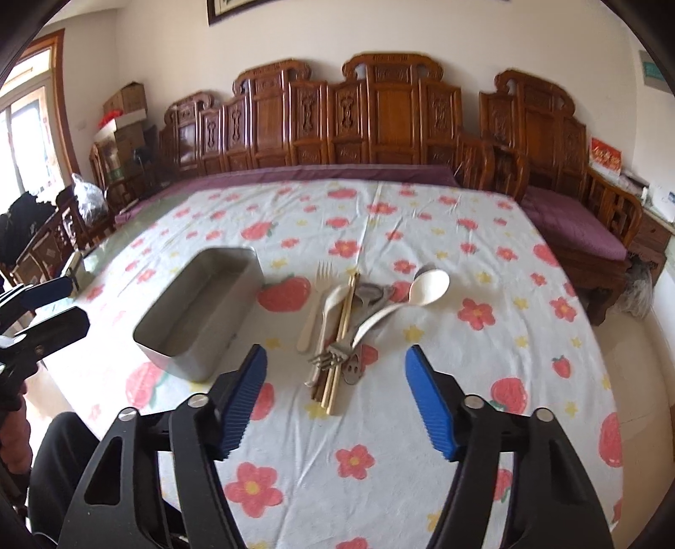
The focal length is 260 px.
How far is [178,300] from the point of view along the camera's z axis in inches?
13.82

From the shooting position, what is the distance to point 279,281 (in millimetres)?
399

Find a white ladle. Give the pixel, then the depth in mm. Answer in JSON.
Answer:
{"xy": [422, 291], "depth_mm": 354}

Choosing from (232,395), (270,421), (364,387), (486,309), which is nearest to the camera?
(232,395)

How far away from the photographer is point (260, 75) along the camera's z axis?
1110 millimetres

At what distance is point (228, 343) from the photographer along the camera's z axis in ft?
1.01

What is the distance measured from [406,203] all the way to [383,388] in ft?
1.52

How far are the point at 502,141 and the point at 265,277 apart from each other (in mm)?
1324

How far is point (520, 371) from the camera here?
23.7cm

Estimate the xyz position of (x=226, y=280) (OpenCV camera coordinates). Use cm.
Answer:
(-18.3, -0.8, 40.8)

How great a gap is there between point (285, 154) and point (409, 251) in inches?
47.33

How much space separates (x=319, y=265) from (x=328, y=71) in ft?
4.28

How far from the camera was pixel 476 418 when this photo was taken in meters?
0.06

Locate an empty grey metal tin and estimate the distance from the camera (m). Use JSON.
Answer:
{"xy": [202, 308], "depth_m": 0.364}

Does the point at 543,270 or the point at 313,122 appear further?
the point at 313,122

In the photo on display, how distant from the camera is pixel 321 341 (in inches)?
11.76

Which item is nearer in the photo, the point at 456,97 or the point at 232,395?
the point at 232,395

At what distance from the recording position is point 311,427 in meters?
0.23

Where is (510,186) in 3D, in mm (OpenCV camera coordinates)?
(627, -352, 732)
